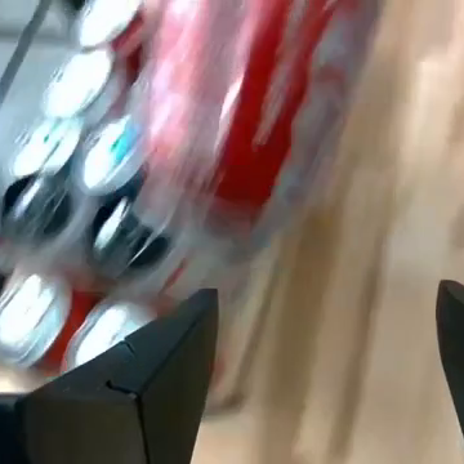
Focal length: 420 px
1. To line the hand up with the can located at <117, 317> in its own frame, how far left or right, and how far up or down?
Left by 10.3 centimetres, down by 7.6 centimetres.
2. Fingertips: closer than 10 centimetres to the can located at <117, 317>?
No.
